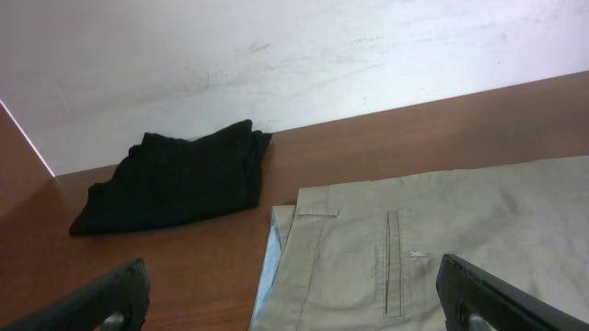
If we only count the gripper's forward direction, how far is the black garment @ (182, 182) from the fingertips, in cm?
about 35.2 centimeters
sideways move needed to align with the black garment @ (182, 182), in cm?
18.3 centimeters left
